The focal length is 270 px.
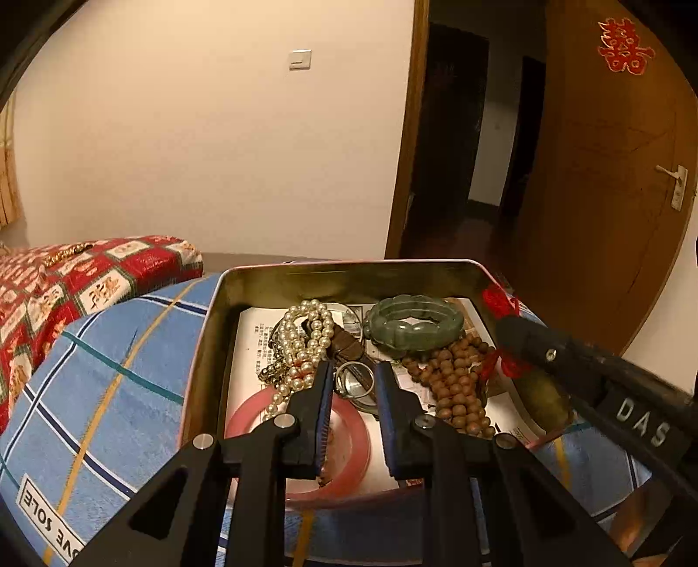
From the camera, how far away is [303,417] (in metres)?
0.08

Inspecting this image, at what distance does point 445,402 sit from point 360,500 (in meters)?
0.08

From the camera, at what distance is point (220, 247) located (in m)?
1.25

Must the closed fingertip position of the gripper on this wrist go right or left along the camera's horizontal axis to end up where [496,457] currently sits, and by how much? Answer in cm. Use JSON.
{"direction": "right", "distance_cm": 4.1}

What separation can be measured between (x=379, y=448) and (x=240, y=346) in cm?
11.2

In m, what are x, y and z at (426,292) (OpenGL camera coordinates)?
(0.061, 0.007, -0.217)

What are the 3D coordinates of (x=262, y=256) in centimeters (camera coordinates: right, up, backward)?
(-45.3, 22.5, -129.2)

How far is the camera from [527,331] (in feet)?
0.35

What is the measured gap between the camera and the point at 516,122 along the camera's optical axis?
1.98m

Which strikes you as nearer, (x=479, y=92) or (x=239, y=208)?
(x=239, y=208)

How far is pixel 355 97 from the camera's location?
33.23 inches

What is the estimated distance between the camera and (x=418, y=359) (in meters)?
0.17

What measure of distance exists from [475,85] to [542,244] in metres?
1.98

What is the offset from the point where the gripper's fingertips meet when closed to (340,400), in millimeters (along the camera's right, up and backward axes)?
(-7, -23, -17)

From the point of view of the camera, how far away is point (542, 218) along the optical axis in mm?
1094

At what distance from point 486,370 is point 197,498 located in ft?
0.51

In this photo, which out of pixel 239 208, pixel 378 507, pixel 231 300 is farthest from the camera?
pixel 239 208

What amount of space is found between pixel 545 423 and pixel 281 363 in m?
0.17

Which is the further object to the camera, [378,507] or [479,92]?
[479,92]

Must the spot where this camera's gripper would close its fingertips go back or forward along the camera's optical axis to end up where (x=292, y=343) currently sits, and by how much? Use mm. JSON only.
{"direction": "forward", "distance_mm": 21}

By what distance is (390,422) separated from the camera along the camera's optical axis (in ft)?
0.27

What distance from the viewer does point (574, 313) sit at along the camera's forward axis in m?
0.86

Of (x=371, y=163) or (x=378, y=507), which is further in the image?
(x=371, y=163)

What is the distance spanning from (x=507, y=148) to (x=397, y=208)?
216.1 centimetres

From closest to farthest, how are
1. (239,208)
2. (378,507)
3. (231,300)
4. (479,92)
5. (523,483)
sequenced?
(523,483)
(378,507)
(231,300)
(239,208)
(479,92)

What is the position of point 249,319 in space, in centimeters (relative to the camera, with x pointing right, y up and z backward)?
(-7.6, -1.4, -19.0)

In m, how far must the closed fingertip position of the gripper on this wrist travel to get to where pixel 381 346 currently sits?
0.06
